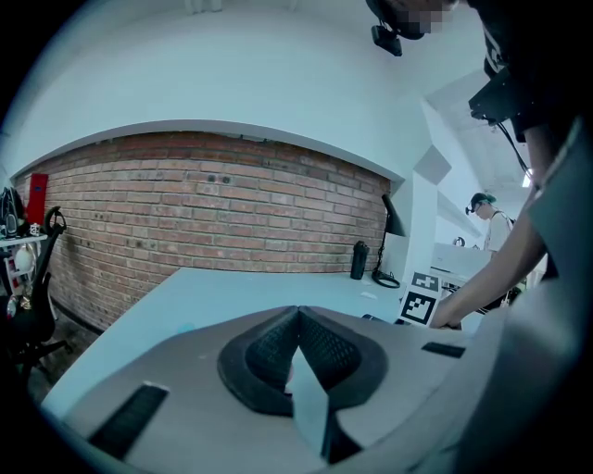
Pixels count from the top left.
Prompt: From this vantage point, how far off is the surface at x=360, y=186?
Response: 82.8 cm

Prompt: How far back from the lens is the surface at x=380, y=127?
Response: 67.9 cm

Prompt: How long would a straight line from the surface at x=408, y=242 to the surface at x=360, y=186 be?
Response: 47.3 cm

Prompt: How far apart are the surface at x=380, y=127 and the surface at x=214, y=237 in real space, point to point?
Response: 116.5 cm

